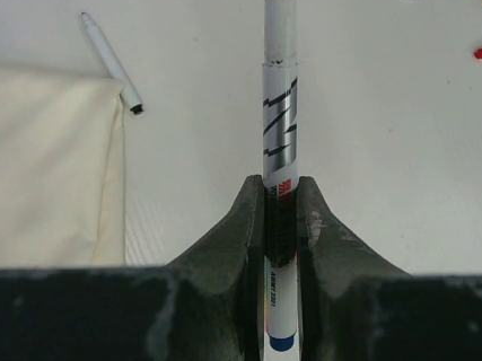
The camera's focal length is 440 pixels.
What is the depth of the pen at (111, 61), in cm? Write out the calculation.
True span ≈ 8.5 cm
Edges: (84, 12), (140, 113)
Span in pixels = √((140 - 84)² + (113 - 12)²) = 115 px
Depth = focal length × true span / span in pixels = 440 × 8.5 / 115 = 32.5 cm
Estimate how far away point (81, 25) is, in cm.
31.8
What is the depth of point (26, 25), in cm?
31.0
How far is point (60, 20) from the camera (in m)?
0.316
